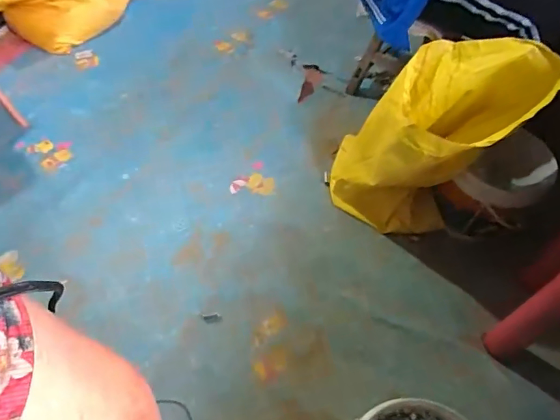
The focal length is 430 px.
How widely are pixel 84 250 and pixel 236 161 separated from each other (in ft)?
1.40

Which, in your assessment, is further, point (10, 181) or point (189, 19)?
point (189, 19)

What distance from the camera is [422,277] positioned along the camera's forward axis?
0.93 meters

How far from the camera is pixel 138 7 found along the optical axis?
1518 mm

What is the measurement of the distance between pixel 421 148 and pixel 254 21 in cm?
98.9

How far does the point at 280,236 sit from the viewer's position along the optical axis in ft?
3.16

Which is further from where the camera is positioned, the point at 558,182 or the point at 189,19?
the point at 189,19

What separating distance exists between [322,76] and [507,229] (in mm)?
711

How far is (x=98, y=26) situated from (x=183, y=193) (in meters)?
0.72

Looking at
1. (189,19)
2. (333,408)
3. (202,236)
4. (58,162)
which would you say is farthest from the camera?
(189,19)

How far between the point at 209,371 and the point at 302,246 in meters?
0.32

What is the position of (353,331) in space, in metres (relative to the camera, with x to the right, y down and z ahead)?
(0.143, 0.239, 0.844)

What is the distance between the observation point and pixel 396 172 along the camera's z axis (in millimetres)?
860

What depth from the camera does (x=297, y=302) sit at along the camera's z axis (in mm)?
869

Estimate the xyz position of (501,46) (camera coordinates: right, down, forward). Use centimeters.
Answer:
(37.6, -27.9, 75.8)

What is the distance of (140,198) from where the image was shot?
40.59 inches

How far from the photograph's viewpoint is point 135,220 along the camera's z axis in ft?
3.22

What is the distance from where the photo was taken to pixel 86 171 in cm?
106.3

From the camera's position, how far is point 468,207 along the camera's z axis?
91.1cm

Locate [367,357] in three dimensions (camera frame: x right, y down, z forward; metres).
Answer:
(0.165, 0.282, 0.818)

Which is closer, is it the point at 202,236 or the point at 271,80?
the point at 202,236

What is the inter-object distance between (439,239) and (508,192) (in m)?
0.17

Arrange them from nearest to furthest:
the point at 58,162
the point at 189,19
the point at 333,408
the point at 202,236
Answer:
the point at 333,408 < the point at 202,236 < the point at 58,162 < the point at 189,19
